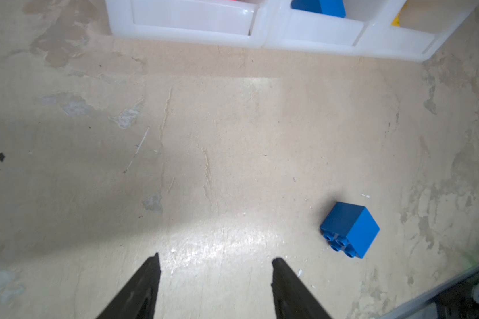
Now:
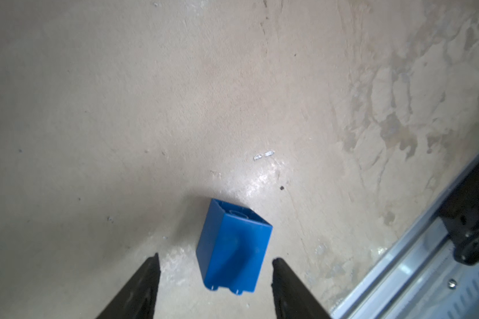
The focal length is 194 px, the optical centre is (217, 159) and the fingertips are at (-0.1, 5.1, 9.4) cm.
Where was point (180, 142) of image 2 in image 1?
[336, 163]
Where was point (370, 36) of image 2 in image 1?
[425, 168]
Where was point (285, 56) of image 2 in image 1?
[390, 153]
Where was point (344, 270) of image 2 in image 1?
[380, 298]
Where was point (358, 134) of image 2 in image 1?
[408, 216]
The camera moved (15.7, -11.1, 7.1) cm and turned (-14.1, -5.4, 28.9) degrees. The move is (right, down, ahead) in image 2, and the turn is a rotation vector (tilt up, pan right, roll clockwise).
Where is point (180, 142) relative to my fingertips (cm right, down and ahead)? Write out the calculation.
Same point in image 1: (336, 163)
Lens distortion: small
Without the rotation = (336, 163) rotated by (14.1, 5.4, -28.9) degrees = (344, 43)
Parallax in x = 344 − 180 = 164 px
Pixels from centre = 344 − 217 = 127 px
Depth = (focal length × move right − pixels from centre × move ahead) ÷ parallax = (194 × 15.7 − 127 × 7.1) ÷ 164 = (3045.8 − 901.7) ÷ 164 = 2144.1 ÷ 164 = 13.1 cm
Right of the camera = (x − centre x) × depth ÷ focal length = (180 − 217) × 13.1 ÷ 194 = -2.5 cm
Down from the camera = (y − centre y) × depth ÷ focal length = (142 − 159) × 13.1 ÷ 194 = -1.1 cm
Offset = (right, down, depth) − fingertips = (-2.5, -1.1, 13.1) − (-0.1, 5.1, 9.4) = (-2.4, -6.2, 3.7) cm
Would the fingertips close on that exact spot? no
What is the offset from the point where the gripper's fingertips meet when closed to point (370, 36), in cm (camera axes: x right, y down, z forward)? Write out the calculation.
Same point in image 1: (425, 168)
Lens distortion: small
Without the rotation = (425, 168) rotated by (14.1, 5.4, -28.9) degrees = (452, -12)
Parallax in x = 452 − 370 = 82 px
Pixels from centre = 452 − 217 = 235 px
Depth = (focal length × move right − pixels from centre × move ahead) ÷ parallax = (194 × 15.7 − 235 × 7.1) ÷ 82 = (3045.8 − 1668.5) ÷ 82 = 1377.3 ÷ 82 = 16.8 cm
Right of the camera ≈ 13.4 cm
Down from the camera ≈ -10.0 cm
Offset = (right, down, depth) − fingertips = (13.4, -10.0, 16.8) − (-0.1, 5.1, 9.4) = (13.5, -15.1, 7.4) cm
Would the fingertips close on that exact spot? no
